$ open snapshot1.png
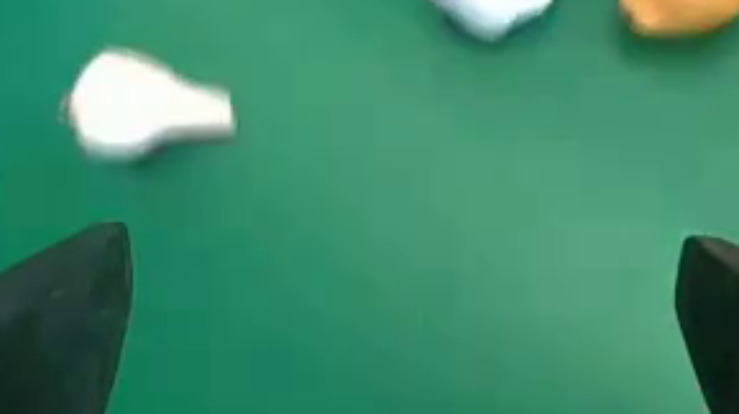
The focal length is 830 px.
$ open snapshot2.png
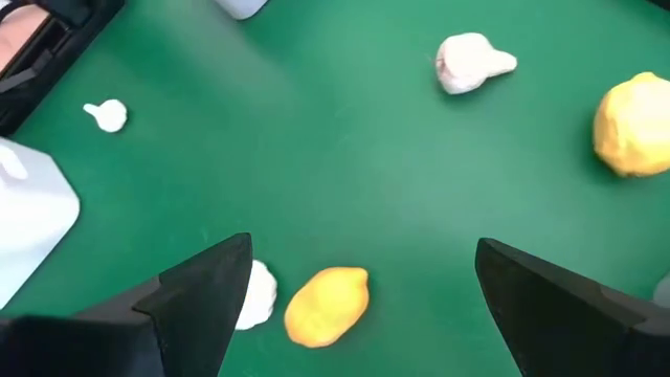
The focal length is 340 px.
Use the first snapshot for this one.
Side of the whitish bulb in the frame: left.
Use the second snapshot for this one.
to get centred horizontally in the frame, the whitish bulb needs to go left.
